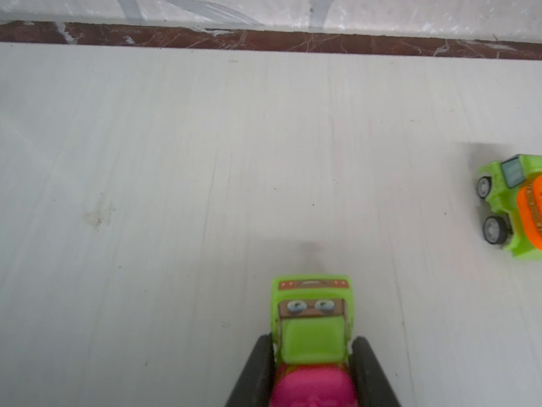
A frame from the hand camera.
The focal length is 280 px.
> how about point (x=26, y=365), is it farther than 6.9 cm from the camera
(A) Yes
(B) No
A
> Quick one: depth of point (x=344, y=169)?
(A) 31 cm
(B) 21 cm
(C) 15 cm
C
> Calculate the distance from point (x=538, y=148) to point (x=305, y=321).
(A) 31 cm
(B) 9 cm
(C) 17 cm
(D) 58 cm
C
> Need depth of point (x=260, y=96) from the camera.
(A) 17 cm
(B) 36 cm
A
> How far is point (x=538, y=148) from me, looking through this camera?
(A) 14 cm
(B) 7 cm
A
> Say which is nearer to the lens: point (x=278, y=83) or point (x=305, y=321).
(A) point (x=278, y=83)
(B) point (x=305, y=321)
B
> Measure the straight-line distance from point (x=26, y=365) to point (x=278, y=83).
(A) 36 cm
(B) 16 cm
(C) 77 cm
B
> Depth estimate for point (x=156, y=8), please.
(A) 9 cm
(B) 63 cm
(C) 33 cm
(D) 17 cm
C
